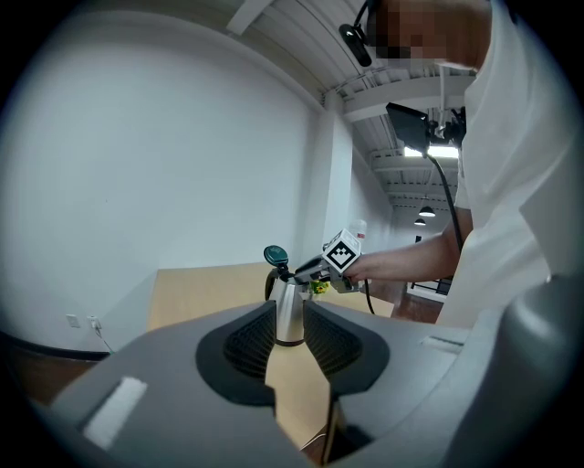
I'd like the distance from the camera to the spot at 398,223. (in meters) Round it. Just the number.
4.6
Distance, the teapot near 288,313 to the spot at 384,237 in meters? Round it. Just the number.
5.4
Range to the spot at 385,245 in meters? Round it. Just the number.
4.8
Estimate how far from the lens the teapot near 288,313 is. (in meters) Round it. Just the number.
0.4
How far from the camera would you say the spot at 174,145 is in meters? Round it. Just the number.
0.6
